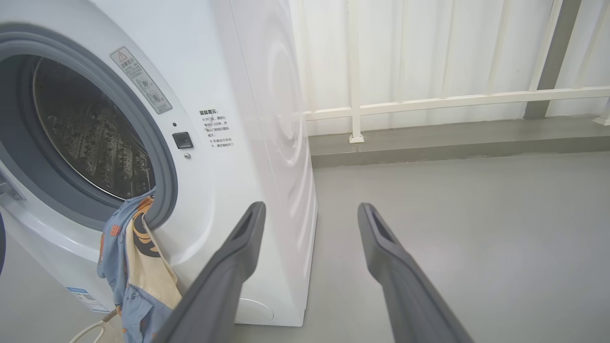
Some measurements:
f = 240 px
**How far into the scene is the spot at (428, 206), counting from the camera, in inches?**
33.3 in

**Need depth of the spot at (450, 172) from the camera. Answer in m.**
1.000 m

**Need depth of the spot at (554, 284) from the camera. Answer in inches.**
20.9 in

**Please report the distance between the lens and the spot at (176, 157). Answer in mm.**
334 mm

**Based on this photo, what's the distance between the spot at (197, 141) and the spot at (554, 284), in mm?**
831 mm

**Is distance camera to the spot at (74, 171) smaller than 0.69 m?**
Yes

